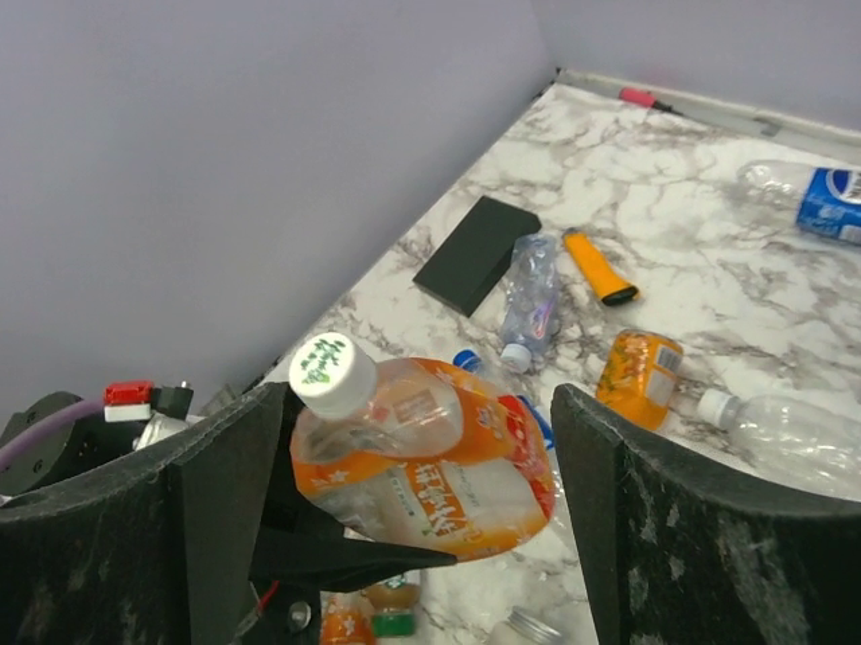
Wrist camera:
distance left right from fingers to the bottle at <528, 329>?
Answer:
11.0 cm right
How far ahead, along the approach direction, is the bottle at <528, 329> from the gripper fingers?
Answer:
29.2 cm
